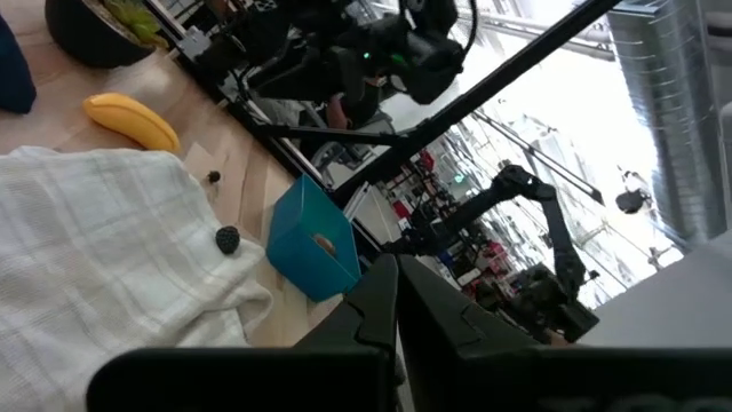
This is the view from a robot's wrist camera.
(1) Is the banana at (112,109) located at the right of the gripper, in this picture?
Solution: no
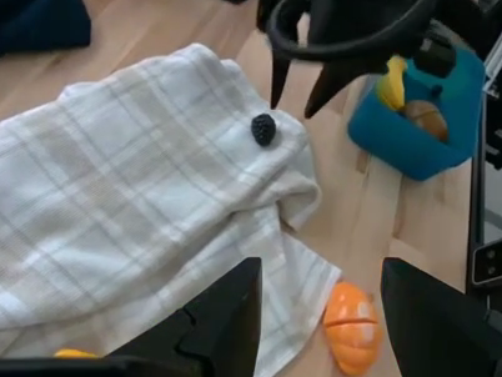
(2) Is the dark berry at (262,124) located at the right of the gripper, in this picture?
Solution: no
